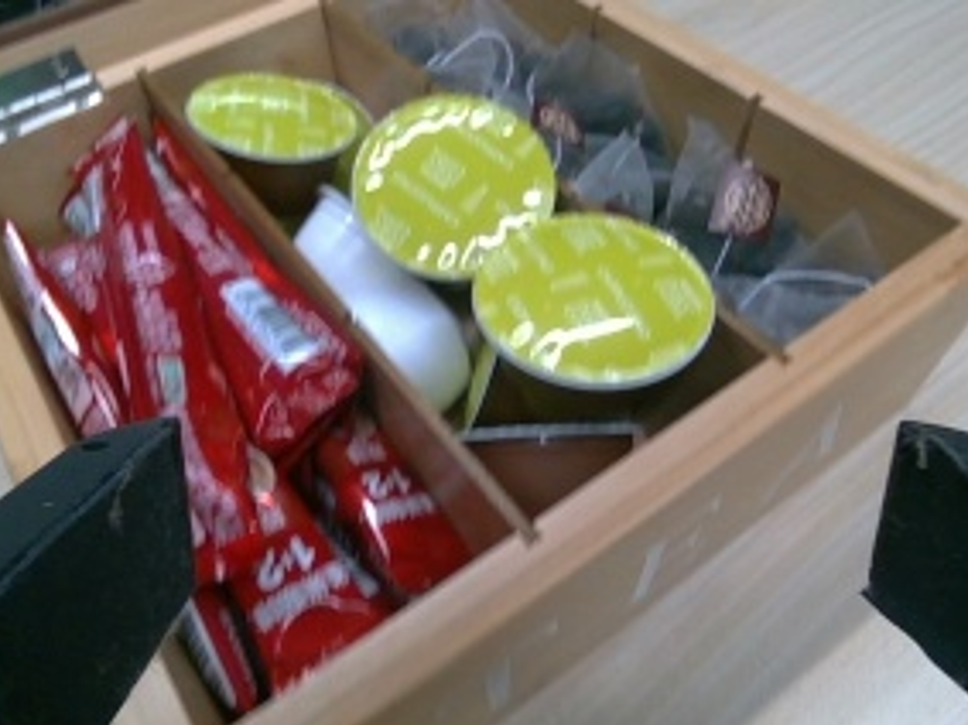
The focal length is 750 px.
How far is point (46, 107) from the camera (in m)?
0.244
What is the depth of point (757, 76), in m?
0.224
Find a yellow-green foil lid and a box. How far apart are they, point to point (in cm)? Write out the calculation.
Yellow-green foil lid: pixel (593, 299), depth ≈ 16.6 cm
Box: pixel (771, 408), depth ≈ 15.6 cm
Offset in the image plane ≈ 4.3 cm
Depth offset = 16.6 - 15.6 = 1.0 cm
Straight-line distance = √(offset in the image plane² + depth offset²) = √(4.3² + 1.0²) = 4.4 cm
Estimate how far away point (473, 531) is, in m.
0.169
